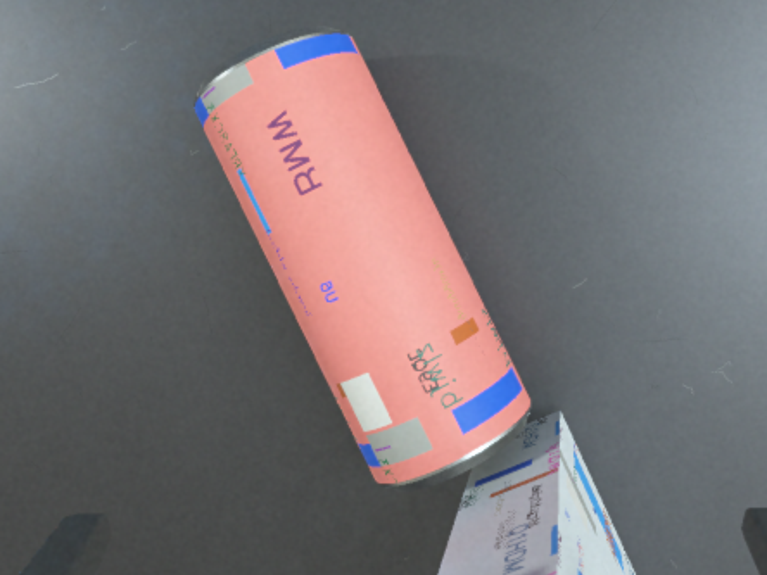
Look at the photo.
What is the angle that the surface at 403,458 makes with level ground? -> 19 degrees
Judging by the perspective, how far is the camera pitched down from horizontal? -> 75 degrees
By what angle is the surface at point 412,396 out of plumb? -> 86 degrees
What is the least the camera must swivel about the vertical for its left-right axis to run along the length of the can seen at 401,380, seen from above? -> 63 degrees
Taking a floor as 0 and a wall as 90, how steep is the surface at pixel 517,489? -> 90 degrees
